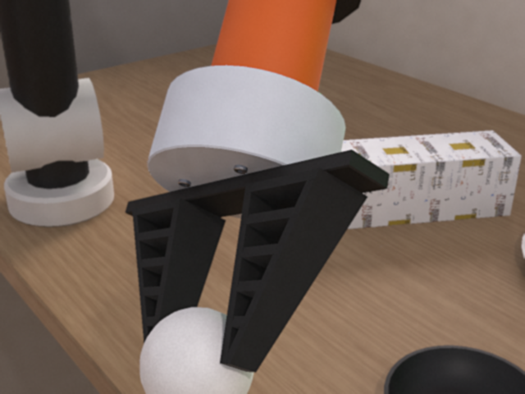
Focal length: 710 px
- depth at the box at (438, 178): 73.0 centimeters.
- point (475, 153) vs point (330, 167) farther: Point (475, 153).
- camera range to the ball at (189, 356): 23.0 centimeters.
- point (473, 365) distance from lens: 53.7 centimeters.
